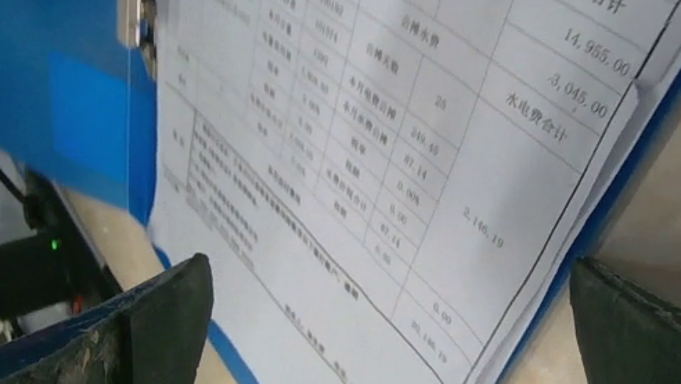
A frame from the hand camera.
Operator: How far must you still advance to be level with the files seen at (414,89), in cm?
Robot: 5 cm.
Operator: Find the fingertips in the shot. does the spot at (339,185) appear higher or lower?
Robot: Higher.
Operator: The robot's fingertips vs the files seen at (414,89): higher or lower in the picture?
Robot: Lower.
